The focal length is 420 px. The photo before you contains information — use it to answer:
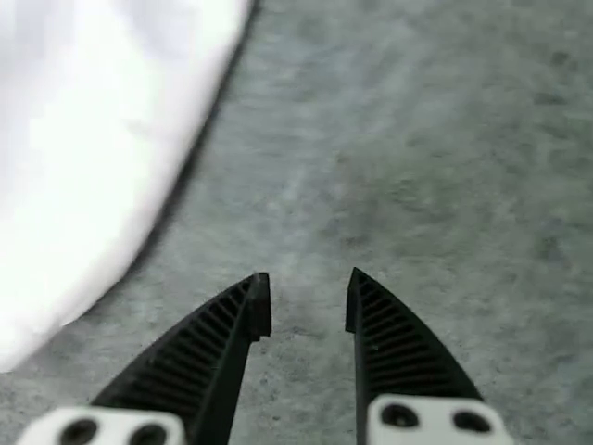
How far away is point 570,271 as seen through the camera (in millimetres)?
165

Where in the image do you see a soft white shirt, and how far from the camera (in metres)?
(84,139), 0.142 metres

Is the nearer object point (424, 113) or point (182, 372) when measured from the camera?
point (182, 372)

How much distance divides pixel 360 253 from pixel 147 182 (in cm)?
8.3

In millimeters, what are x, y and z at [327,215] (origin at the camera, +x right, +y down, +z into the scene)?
(16, -1, 159)

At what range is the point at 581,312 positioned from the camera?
17.0 cm

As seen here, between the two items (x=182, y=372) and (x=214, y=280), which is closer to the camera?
(x=182, y=372)

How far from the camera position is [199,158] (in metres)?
0.152

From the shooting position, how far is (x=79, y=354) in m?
0.178

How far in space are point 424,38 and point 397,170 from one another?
0.044 metres

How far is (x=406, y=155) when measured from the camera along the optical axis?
15.2cm

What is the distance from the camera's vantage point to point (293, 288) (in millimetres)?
168

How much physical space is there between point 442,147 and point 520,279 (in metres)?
0.063

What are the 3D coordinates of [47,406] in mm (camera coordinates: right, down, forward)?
(-105, 83, 186)

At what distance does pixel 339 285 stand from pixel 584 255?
0.311ft

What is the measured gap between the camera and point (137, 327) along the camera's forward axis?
17.3 cm

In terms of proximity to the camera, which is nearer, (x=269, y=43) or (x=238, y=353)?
(x=238, y=353)

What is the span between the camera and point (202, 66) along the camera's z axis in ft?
0.449
